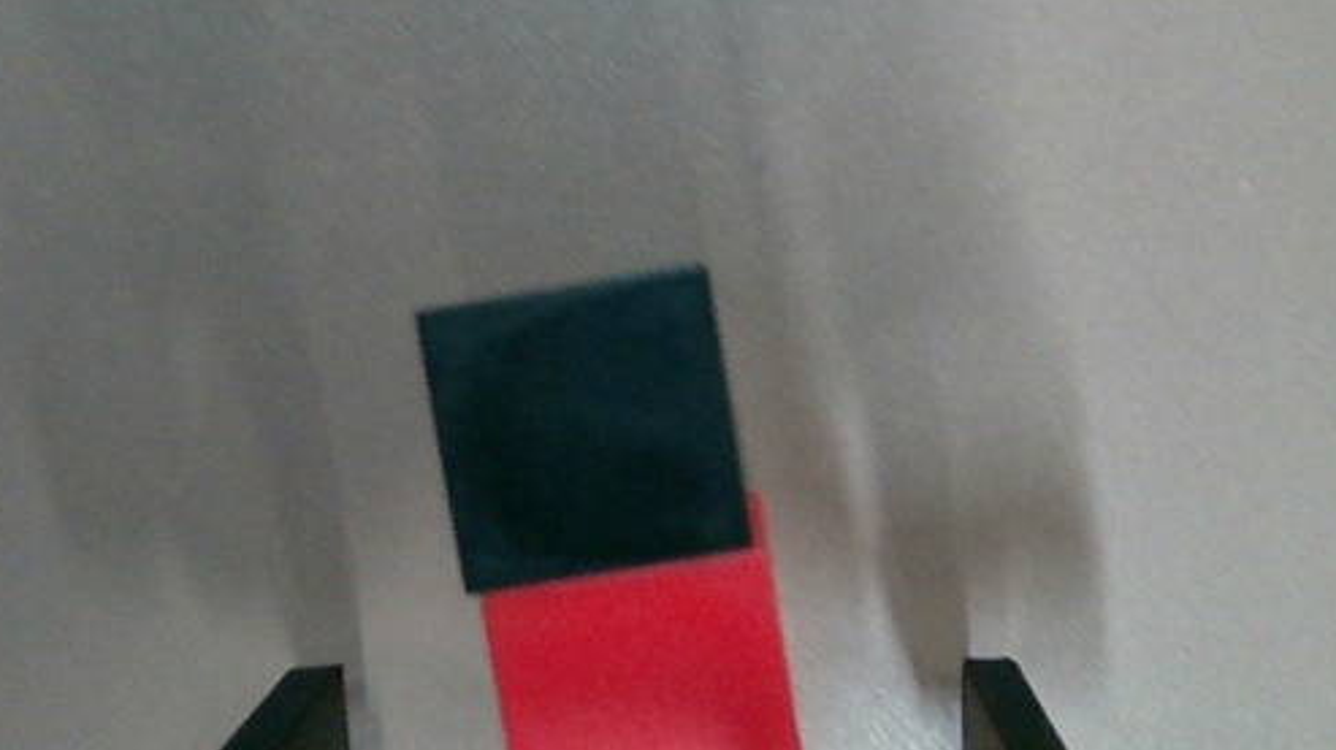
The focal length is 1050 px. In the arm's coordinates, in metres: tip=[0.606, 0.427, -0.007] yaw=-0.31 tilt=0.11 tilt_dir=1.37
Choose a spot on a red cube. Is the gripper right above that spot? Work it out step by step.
Red cube: pixel (646, 721)
Spot straight below the gripper: (655, 680)
Error right in the picture ≈ 0.000 m
Error up in the picture ≈ 0.002 m
Picture right, in the arm's axes = (cos(yaw), sin(yaw)) = (cos(-0.31), sin(-0.31)) = (0.952, -0.305)
Picture up, in the arm's axes = (-sin(yaw), cos(yaw)) = (0.305, 0.952)
Move = error right * picture right + error up * picture up = 0.000 * (0.952, -0.305) + 0.002 * (0.305, 0.952) = (0.001, 0.002) m
New position = tip + move = (0.606, 0.427) + (0.001, 0.002) = (0.607, 0.429) m
Distance to move = sqrt(0.001^2 + 0.002^2) = 0.002 m
Lined up (within 0.02 m)? 0.002 < 0.02, so yes
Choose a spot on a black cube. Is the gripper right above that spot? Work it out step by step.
Black cube: pixel (586, 423)
Spot straight below the gripper: (655, 680)
Error right in the picture ≈ -0.005 m
Error up in the picture ≈ 0.046 m
Picture right, in the arm's axes = (cos(yaw), sin(yaw)) = (cos(-0.31), sin(-0.31)) = (0.952, -0.305)
Picture up, in the arm's axes = (-sin(yaw), cos(yaw)) = (0.305, 0.952)
Move = error right * picture right + error up * picture up = -0.005 * (0.952, -0.305) + 0.046 * (0.305, 0.952) = (0.009, 0.045) m
New position = tip + move = (0.606, 0.427) + (0.009, 0.045) = (0.615, 0.472) m
Distance to move = sqrt(0.009^2 + 0.045^2) = 0.046 m
Lined up (within 0.02 m)? 0.046 >= 0.02, so no
